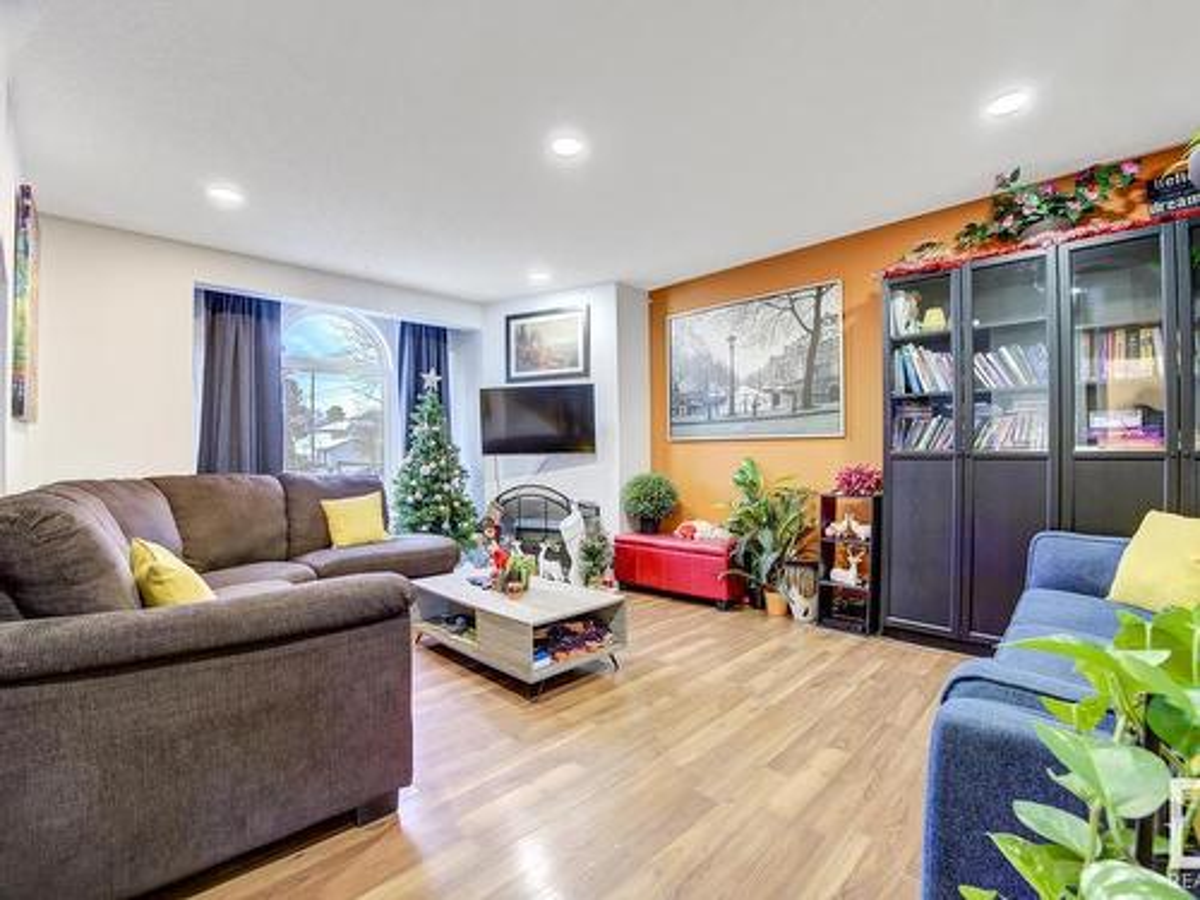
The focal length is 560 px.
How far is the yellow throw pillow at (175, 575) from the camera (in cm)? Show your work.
Edges: (138, 593), (215, 593)
Real span ≈ 25.0 cm
Apparent span = 215 − 138 = 77 px
Distance = focal length × real span / apparent span = 560 × 25.0 / 77 = 181.8 cm
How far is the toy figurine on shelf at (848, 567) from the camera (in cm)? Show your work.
Edges: (850, 547), (850, 587)
Real span ≈ 24.9 cm
Apparent span = 587 − 547 = 40 px
Distance = focal length × real span / apparent span = 560 × 24.9 / 40 = 348.6 cm
